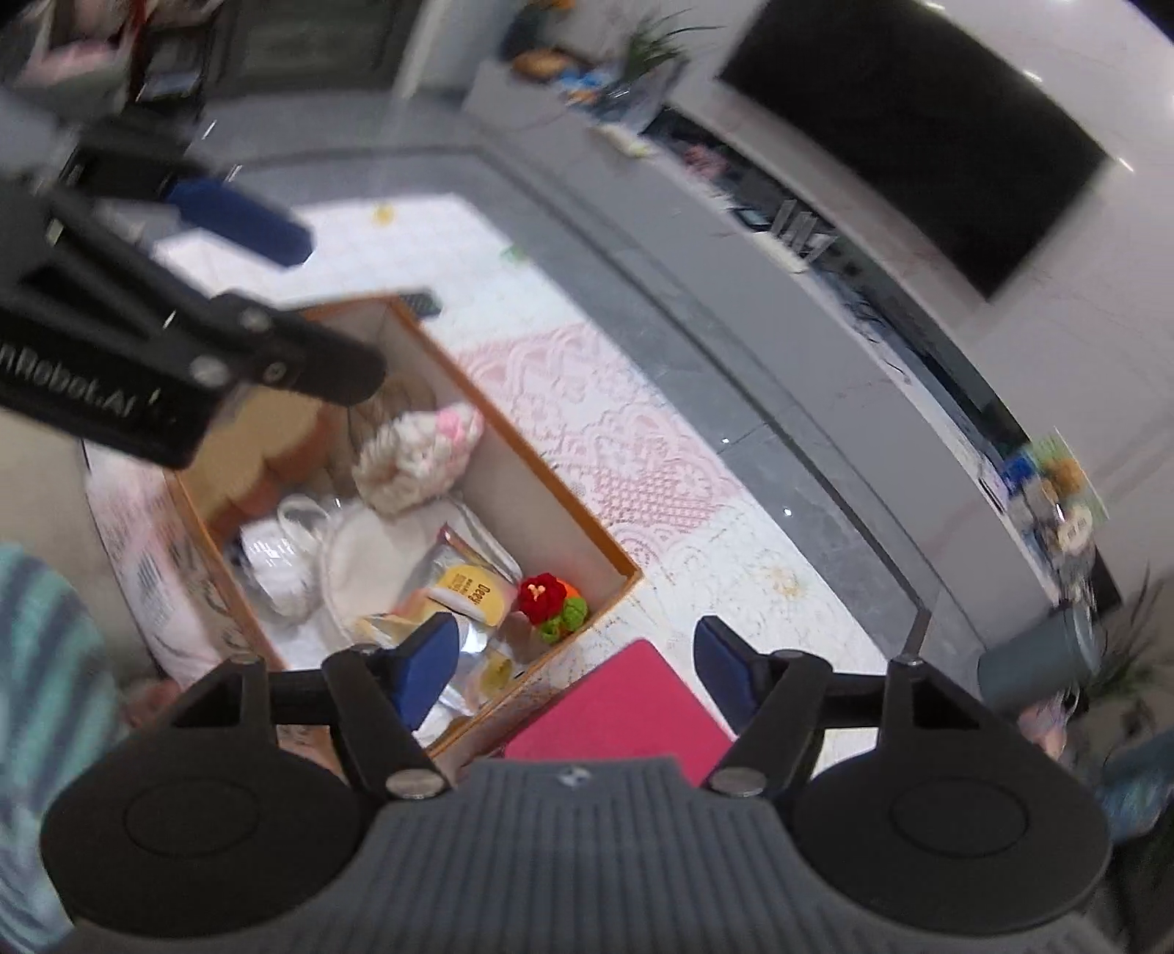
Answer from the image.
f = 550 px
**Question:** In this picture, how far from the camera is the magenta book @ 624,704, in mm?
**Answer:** ~301mm.

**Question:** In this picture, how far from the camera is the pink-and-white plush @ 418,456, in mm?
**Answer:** ~336mm.

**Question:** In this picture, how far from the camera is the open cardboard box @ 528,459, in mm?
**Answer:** ~387mm.

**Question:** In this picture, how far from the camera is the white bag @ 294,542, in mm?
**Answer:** ~328mm.

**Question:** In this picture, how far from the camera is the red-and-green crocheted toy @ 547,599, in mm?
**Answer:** ~381mm.

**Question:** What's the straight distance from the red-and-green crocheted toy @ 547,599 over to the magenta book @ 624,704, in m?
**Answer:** ~0.105m.

